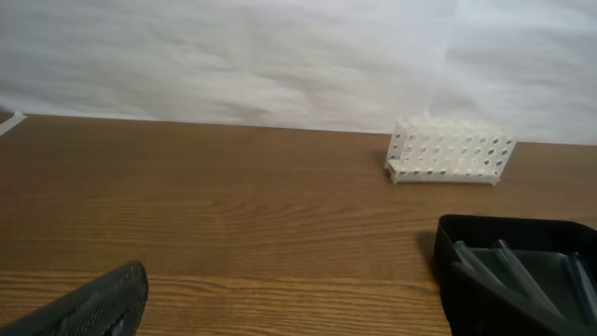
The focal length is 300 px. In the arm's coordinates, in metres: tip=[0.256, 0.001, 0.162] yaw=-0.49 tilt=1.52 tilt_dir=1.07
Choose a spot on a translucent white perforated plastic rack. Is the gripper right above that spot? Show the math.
Translucent white perforated plastic rack: pixel (444, 150)
Going straight down, the gripper lands: below the image
Gap right in the image ~ 0.228 m
Gap up in the image ~ 0.348 m
Image right, in the arm's axes = (cos(yaw), sin(yaw)) = (cos(-0.49), sin(-0.49)) = (0.882, -0.471)
Image up, in the arm's axes = (-sin(yaw), cos(yaw)) = (0.471, 0.882)
Move = gap right * image right + gap up * image up = 0.228 * (0.882, -0.471) + 0.348 * (0.471, 0.882) = (0.365, 0.200) m
Goal = tip + move = (0.256, 0.001) + (0.365, 0.200) = (0.621, 0.201) m
Distance to move = sqrt(0.365**2 + 0.200**2) = 0.416 m
Lined up (within 0.02 m)? 0.416 >= 0.02, so no
